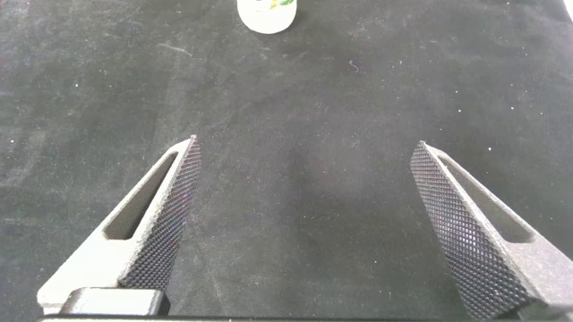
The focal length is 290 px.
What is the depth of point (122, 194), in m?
0.20
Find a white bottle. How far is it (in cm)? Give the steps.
Position in the image: (267, 14)
Edges: (240, 16), (295, 16)
Span in the image = 295 − 240 = 55 px
Actual span ≈ 4.7 cm
Distance from the camera = focal length × actual span ÷ span in the image = 290 × 4.7 ÷ 55 = 24.8 cm
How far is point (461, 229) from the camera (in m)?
0.10
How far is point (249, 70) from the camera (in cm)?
23.8
